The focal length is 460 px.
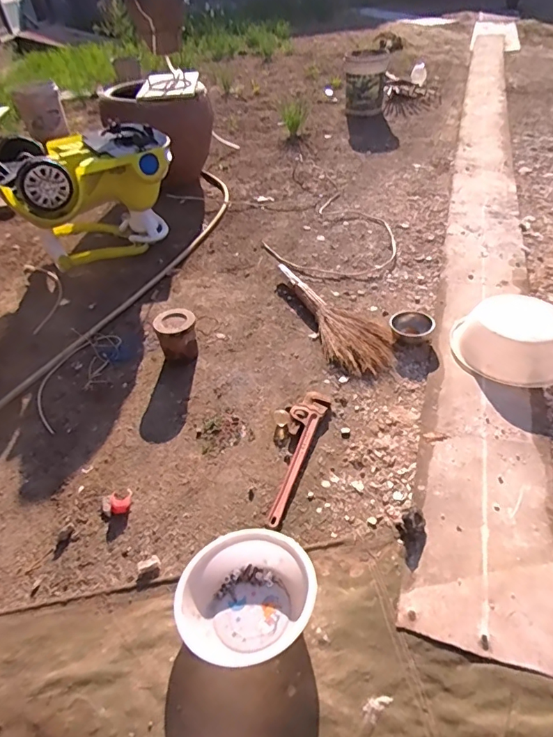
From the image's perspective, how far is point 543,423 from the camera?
3.686ft

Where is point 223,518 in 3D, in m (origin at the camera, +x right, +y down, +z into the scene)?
(-0.120, 0.343, 1.039)

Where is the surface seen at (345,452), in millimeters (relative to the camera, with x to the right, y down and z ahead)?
(174, 210, 1139)

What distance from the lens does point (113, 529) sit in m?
1.047

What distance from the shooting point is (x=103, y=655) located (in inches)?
32.78

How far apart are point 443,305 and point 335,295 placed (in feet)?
1.186

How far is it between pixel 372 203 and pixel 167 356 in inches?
48.23

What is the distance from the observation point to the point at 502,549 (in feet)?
2.955

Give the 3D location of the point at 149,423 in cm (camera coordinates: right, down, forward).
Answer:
(-35.7, 15.5, 127.7)

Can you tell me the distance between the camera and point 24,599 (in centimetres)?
94.0

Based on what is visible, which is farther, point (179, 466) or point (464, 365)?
point (464, 365)

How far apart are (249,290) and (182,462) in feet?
2.476

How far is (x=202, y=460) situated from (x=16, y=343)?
913 millimetres

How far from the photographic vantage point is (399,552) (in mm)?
933

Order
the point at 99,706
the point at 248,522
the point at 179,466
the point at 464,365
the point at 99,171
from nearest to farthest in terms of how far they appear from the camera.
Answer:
the point at 99,706
the point at 248,522
the point at 179,466
the point at 464,365
the point at 99,171

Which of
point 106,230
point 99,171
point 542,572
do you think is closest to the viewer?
point 542,572

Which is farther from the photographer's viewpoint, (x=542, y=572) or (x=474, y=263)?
(x=474, y=263)

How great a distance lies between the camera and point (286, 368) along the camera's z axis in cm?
137.9

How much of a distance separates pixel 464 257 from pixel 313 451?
1016 mm

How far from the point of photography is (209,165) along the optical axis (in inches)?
98.40

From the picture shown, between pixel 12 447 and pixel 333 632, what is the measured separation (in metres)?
0.972

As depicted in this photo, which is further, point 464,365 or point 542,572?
point 464,365

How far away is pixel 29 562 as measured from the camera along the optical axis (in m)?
1.003
